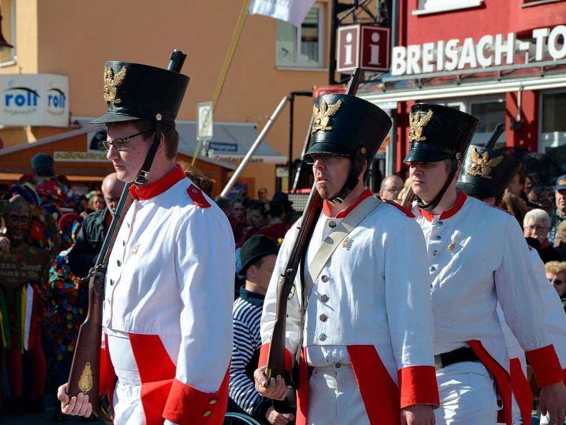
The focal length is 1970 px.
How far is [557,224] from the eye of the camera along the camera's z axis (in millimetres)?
18367

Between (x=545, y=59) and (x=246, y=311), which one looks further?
(x=545, y=59)

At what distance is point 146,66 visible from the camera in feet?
23.3

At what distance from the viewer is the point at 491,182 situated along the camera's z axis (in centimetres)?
1099

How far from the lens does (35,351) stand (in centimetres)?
1713

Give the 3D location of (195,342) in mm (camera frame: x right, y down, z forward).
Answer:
(-284, 419, 6334)

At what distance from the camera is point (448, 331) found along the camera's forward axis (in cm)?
872

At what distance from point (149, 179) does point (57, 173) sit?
90.6 ft

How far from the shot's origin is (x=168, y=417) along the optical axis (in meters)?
6.31

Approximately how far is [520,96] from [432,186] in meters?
21.5

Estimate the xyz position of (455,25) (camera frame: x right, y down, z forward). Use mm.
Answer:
(2936, -3181, 33478)

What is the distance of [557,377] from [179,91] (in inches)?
104

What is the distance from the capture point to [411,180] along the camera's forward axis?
9518 mm

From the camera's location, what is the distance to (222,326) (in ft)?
21.2

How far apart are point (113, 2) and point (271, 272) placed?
43.0 metres

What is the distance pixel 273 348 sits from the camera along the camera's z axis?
7.61 meters

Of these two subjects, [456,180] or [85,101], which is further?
[85,101]

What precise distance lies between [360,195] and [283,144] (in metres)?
49.1

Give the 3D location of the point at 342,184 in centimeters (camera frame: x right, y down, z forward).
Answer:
(23, -11, 766)

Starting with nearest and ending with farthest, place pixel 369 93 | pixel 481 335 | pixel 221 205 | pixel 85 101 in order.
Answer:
pixel 481 335 < pixel 221 205 < pixel 369 93 < pixel 85 101

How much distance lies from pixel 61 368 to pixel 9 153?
50.8ft

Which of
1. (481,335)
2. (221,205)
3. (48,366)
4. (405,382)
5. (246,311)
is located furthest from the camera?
(221,205)

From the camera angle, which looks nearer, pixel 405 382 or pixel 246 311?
pixel 405 382
